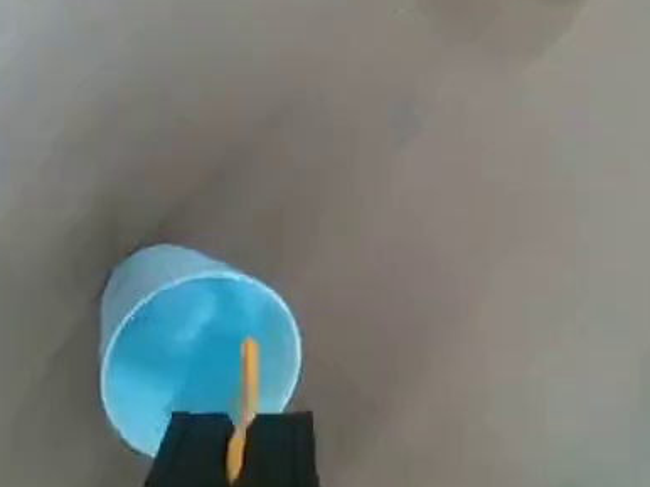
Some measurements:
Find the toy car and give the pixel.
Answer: I can't tell, because I don't see any toy car.
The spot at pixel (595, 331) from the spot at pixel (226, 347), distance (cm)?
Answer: 26.0cm
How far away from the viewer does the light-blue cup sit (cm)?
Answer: 31.0cm
